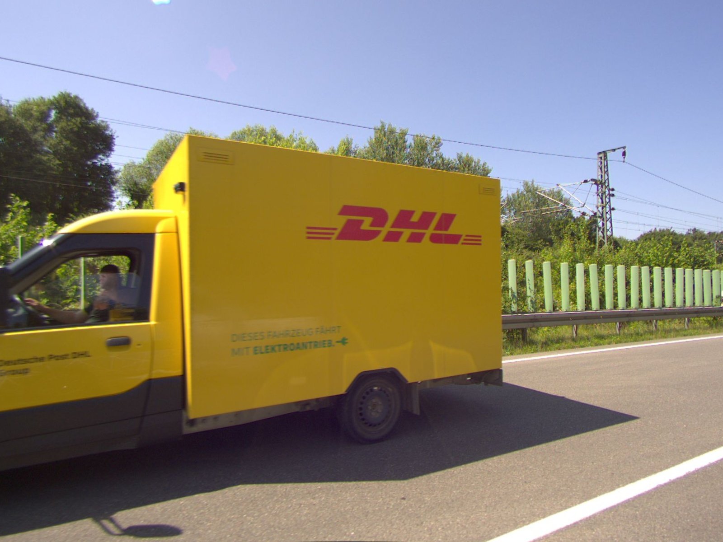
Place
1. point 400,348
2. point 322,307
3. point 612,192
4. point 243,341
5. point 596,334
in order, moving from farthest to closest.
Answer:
point 612,192, point 596,334, point 400,348, point 322,307, point 243,341

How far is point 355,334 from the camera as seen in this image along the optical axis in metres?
3.86

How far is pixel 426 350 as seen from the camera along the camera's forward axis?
4287 mm

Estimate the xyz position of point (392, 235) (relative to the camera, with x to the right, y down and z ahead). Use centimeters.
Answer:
(28, -31, 407)

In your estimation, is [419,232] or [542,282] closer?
[419,232]

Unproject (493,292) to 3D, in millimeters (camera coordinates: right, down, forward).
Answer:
(1410, 222, 4773)

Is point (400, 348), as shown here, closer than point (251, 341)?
No

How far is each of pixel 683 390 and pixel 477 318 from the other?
140 inches

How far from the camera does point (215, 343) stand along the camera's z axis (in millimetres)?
3309

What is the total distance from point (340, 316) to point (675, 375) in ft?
20.1

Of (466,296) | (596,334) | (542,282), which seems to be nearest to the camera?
(466,296)

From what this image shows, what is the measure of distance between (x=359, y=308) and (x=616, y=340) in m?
9.29

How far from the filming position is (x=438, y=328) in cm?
436

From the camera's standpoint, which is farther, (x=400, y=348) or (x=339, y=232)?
(x=400, y=348)

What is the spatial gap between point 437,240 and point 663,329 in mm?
11522

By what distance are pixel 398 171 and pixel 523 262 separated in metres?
1.90

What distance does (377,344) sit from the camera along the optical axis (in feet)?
13.1

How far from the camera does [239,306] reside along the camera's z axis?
445 cm

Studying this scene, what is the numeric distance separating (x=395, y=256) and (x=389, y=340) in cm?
74

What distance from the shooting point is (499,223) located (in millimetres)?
4814

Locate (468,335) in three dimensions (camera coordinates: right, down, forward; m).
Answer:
(1.10, 0.64, 4.59)

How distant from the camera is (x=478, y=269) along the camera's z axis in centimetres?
469

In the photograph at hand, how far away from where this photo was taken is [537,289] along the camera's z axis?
16.9 feet
